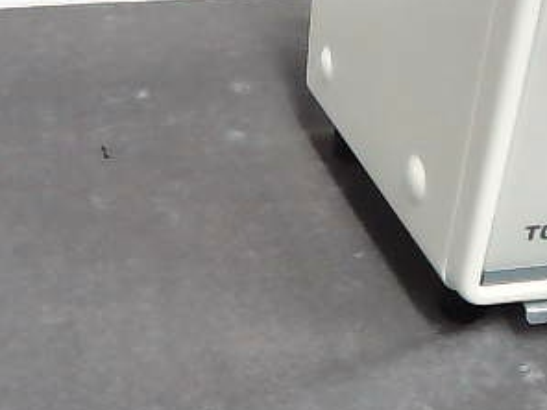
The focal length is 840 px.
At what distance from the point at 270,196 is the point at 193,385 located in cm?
14.4

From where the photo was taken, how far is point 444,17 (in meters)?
0.299

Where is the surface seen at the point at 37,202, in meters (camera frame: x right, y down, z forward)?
(-0.118, -0.002, 0.413)

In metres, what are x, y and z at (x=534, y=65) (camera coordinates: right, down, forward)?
(0.078, -0.042, 0.266)

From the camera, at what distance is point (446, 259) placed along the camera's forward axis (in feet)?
1.027

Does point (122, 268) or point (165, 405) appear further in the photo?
point (122, 268)

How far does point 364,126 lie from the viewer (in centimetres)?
38.6

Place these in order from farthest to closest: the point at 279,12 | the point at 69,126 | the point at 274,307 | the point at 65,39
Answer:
the point at 279,12 → the point at 65,39 → the point at 69,126 → the point at 274,307

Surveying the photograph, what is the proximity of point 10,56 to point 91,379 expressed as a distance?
1.136ft

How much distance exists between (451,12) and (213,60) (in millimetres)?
314

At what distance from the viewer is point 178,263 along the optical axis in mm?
372

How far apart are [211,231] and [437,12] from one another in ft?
0.488

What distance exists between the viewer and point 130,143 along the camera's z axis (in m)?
0.473

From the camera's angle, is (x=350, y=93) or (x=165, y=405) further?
(x=350, y=93)

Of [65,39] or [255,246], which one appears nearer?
[255,246]

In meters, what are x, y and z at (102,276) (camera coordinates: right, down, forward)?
(-0.075, 0.031, 0.360)

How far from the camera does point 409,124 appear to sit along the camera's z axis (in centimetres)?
33.7

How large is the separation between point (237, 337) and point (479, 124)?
12.2 centimetres

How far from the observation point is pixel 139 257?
0.375 meters

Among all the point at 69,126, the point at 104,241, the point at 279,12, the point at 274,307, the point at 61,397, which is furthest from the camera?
the point at 279,12

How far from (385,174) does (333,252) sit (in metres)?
0.044

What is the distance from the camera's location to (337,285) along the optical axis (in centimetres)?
36.3

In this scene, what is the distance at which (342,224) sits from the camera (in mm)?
405
